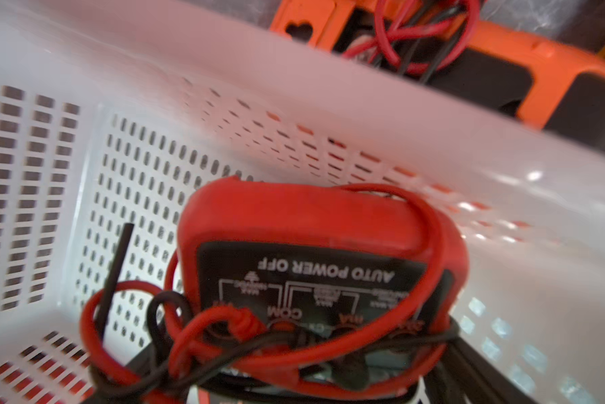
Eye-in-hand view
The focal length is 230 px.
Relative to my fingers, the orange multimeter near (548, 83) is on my right.
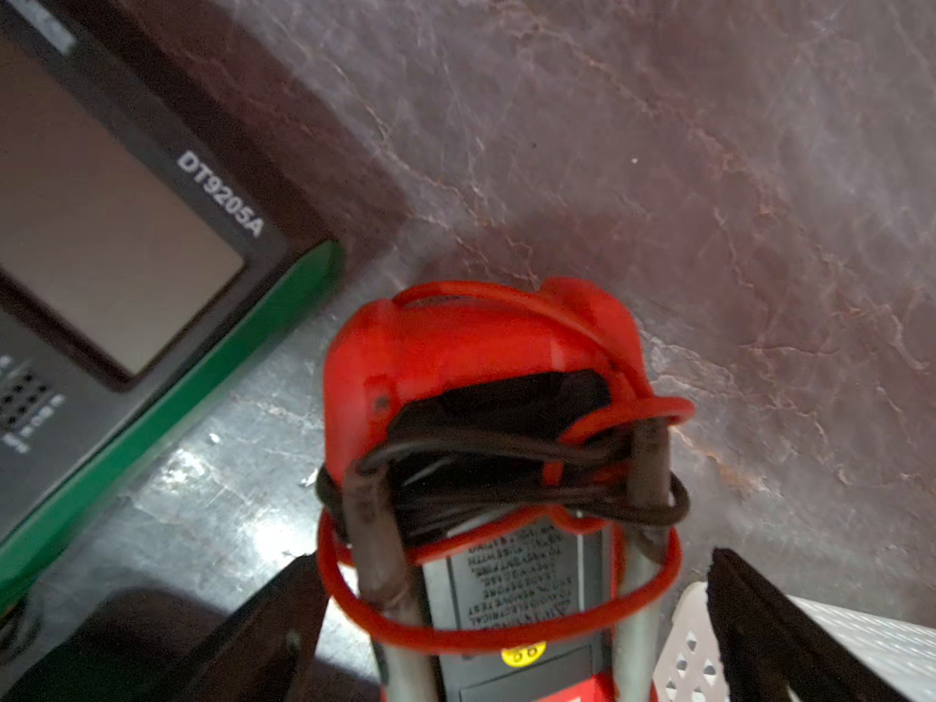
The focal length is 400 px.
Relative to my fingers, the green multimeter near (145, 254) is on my left.
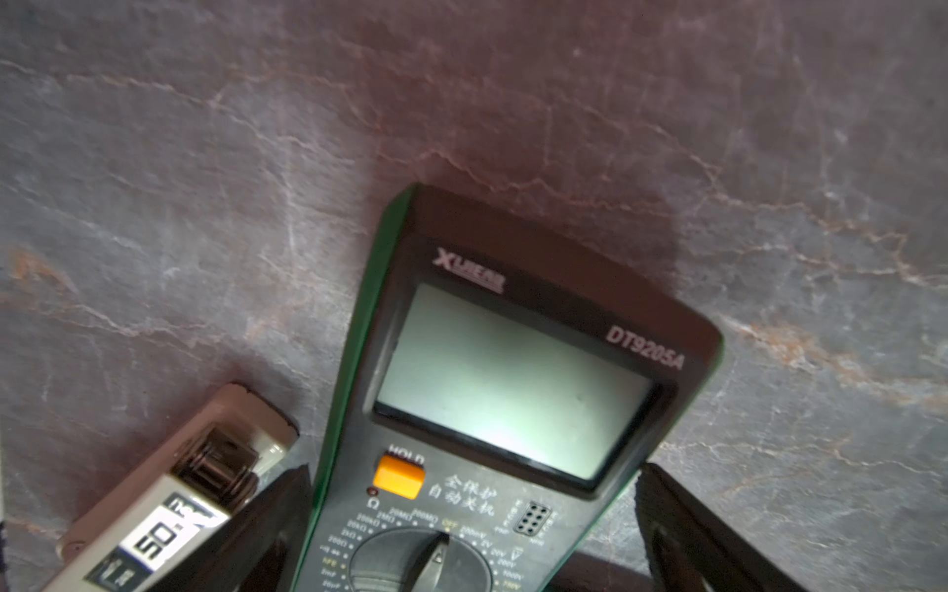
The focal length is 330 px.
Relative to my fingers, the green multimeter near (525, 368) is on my right.
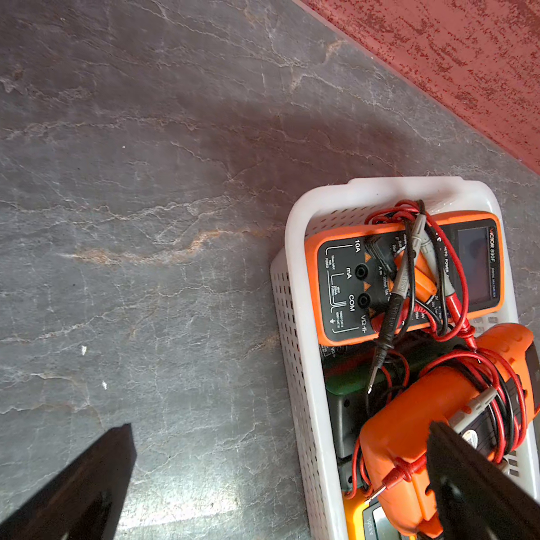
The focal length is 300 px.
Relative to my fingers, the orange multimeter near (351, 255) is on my right.
